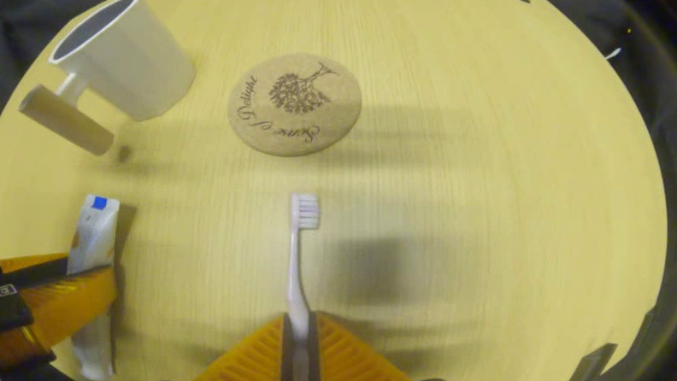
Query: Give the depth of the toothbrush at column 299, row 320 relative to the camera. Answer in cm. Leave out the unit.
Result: 13.0
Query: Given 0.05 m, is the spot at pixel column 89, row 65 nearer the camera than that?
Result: No
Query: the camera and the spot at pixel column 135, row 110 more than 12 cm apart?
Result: Yes
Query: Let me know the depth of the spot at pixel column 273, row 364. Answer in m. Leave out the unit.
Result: 0.082
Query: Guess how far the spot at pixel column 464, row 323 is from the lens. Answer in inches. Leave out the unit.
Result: 5.4
